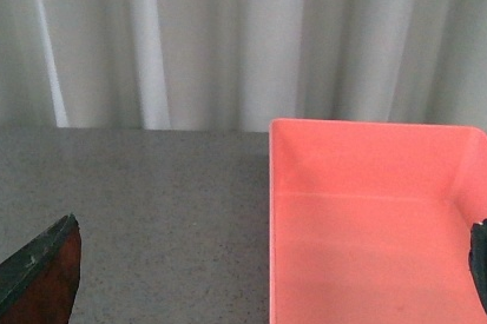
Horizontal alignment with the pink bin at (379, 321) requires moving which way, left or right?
right
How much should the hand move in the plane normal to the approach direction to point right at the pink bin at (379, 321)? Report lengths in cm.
right 12.7 centimeters, then down 29.4 centimeters
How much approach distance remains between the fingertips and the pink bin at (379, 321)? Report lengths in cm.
20.2 centimeters
